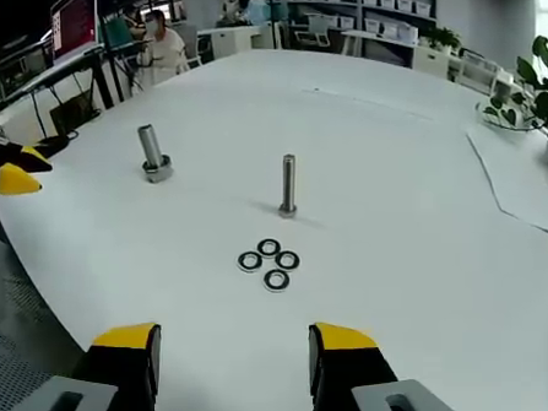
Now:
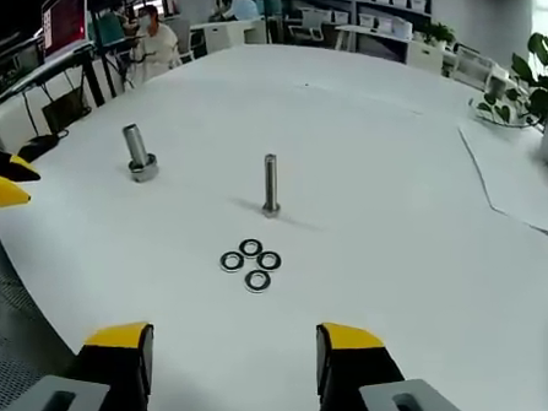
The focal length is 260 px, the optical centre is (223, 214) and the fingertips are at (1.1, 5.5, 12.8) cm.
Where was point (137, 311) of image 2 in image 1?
[148, 311]
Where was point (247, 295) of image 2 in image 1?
[265, 294]
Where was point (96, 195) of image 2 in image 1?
[108, 195]
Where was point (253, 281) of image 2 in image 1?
[272, 280]
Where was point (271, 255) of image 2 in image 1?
[289, 255]
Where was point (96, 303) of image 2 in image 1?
[106, 302]
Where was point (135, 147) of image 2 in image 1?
[150, 148]
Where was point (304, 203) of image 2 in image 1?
[318, 203]
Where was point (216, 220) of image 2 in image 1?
[230, 221]
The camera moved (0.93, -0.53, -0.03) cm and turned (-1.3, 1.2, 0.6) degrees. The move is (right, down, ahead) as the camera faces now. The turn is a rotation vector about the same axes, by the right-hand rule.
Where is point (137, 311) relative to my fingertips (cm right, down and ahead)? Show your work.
Same point in image 1: (148, 311)
Lens distortion: too large to triangulate
Depth by eye ≈ 18.4 cm
Right of the camera ≈ -6.7 cm
Down from the camera ≈ 7.5 cm
From the fingertips = (right, down, depth) − fingertips = (-6.7, 7.5, 18.4) − (1.1, 5.5, 12.8) = (-7.8, 2.0, 5.6) cm
Between the fingers? no
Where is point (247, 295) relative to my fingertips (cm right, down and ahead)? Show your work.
Same point in image 1: (265, 294)
Lens distortion: too large to triangulate
Depth by eye ≈ 18.4 cm
Right of the camera ≈ 1.7 cm
Down from the camera ≈ 5.9 cm
From the fingertips = (right, down, depth) − fingertips = (1.7, 5.9, 18.4) − (1.1, 5.5, 12.8) = (0.6, 0.4, 5.6) cm
Between the fingers? no
